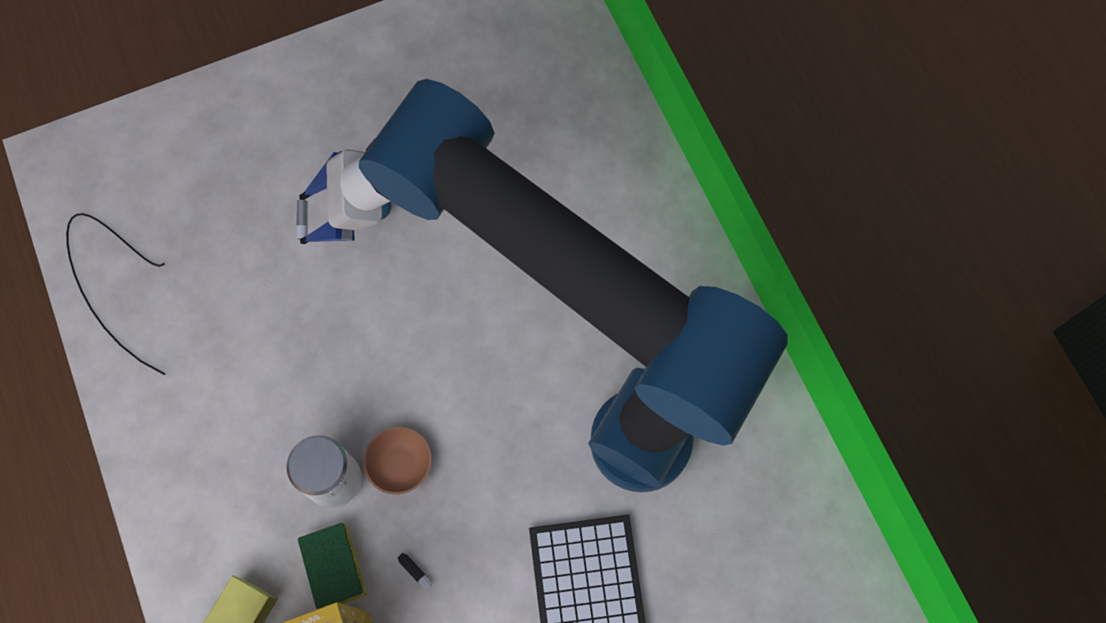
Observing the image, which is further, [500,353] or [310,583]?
[500,353]

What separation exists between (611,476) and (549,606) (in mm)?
179

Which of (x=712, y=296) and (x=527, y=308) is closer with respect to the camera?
(x=712, y=296)

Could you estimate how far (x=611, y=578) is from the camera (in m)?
1.36

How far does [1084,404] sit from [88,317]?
5.999 ft

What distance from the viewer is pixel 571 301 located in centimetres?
103.8

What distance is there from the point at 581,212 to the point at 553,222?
1.625 ft

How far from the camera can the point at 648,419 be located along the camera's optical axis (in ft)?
3.77

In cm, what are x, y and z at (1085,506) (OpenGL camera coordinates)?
(102.8, -37.6, -208.6)

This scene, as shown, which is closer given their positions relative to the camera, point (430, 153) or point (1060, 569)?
point (430, 153)

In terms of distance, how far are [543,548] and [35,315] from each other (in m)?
1.39

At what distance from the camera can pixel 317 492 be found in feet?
4.28

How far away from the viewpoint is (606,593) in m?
1.35

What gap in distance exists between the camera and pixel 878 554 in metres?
1.38

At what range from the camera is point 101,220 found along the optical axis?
1539mm

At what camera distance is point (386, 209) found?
1.51 meters

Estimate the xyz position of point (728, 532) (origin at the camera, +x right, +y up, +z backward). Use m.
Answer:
(0.226, -0.284, -1.392)
